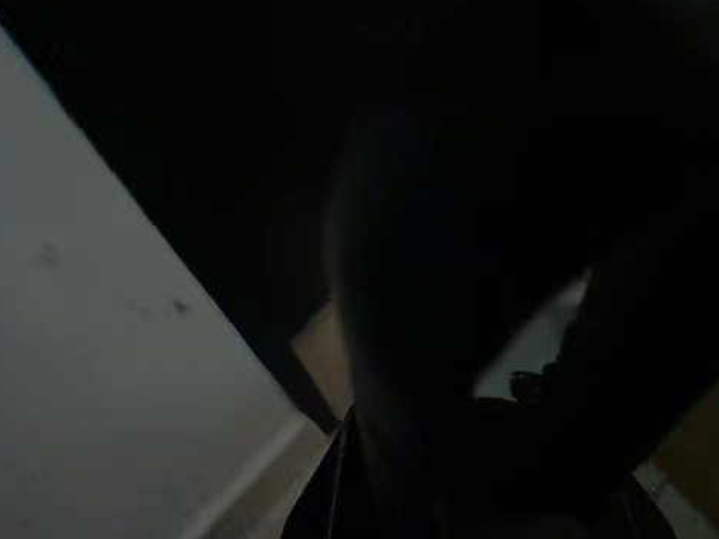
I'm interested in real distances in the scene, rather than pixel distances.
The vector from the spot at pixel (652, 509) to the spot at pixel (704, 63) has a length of six centimetres.
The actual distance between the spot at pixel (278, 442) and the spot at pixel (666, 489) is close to forty-seven centimetres.
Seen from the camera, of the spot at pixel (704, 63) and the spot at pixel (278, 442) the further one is the spot at pixel (278, 442).
